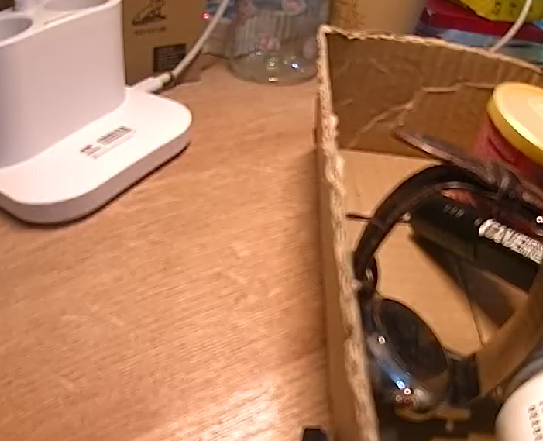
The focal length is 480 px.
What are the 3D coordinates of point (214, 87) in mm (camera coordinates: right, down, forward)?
(-38, -86, 299)

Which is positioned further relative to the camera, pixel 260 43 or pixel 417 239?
pixel 260 43

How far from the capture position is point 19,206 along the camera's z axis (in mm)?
181

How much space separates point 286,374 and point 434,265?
0.259 ft

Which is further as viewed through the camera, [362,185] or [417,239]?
[362,185]

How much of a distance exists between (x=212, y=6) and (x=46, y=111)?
0.581ft

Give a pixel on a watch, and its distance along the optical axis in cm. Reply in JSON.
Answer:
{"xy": [413, 354], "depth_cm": 12.2}

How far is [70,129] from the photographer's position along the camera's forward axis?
217 millimetres

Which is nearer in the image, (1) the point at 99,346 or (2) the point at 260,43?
(1) the point at 99,346

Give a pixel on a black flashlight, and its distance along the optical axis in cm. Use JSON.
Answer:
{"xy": [508, 244], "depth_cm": 14.6}

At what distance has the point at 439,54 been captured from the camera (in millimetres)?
209

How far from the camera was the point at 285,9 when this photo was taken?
0.893 feet

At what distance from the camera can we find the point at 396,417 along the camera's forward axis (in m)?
0.126

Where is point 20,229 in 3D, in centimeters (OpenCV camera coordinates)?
(-10.8, -0.2, 18.5)

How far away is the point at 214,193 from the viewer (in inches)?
8.26

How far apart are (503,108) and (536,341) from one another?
0.304ft

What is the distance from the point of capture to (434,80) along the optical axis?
21.7 cm

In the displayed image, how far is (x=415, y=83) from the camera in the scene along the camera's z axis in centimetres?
21.9

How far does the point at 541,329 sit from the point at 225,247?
119 mm
